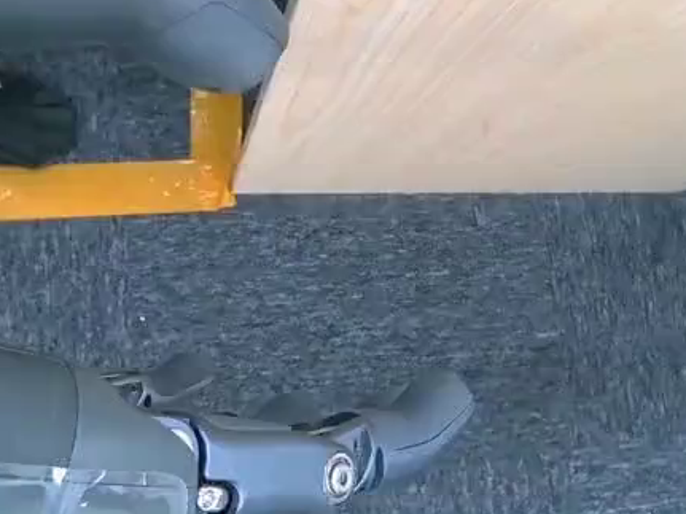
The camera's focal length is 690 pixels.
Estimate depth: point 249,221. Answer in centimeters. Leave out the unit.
79.2
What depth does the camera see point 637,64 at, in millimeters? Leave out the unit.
444
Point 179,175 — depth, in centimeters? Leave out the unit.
78.2
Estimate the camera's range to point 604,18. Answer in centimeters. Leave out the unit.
37.3
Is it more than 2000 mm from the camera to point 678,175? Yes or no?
No.
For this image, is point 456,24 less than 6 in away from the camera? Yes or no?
No.
